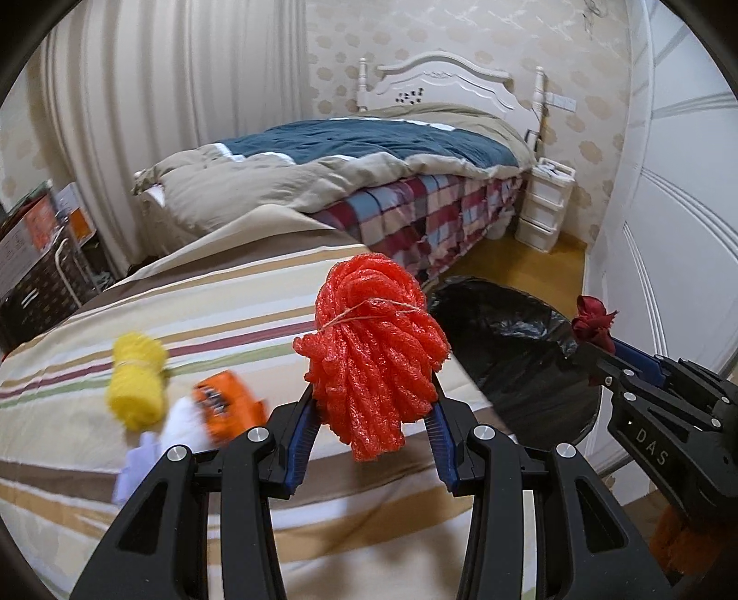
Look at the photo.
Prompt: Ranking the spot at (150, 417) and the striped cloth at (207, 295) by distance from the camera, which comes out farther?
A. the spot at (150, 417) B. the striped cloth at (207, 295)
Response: B.

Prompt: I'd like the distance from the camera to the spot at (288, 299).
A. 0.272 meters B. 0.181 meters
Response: A.

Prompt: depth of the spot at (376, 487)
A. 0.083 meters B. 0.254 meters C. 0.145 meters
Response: C.

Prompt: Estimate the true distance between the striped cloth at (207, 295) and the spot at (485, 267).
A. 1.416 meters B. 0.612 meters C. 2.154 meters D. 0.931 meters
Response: A.

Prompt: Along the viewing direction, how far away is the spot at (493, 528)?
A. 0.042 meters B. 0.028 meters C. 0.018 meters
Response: A.

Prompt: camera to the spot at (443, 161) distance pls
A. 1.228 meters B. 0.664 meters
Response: B.

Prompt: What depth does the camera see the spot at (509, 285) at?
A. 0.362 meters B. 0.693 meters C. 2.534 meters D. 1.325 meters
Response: D.

